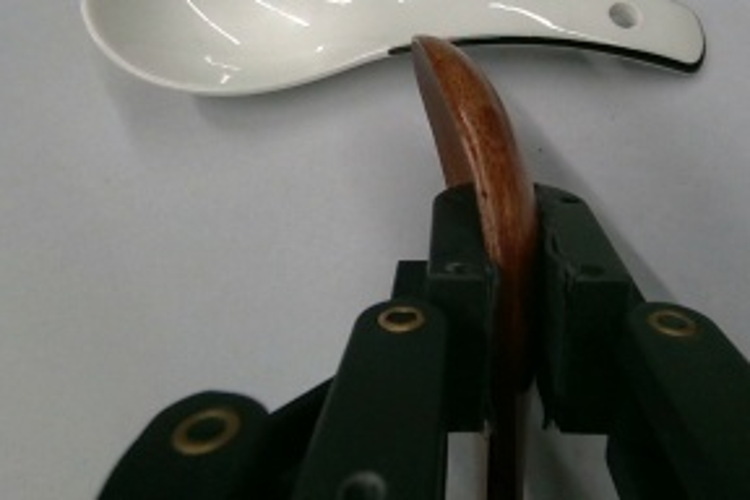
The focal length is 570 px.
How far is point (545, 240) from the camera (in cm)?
8.2
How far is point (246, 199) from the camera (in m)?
0.12
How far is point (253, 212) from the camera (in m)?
0.12
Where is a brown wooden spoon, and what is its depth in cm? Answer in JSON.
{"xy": [470, 121], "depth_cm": 8.7}
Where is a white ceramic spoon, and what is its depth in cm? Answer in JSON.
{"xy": [285, 3], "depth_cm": 12.8}
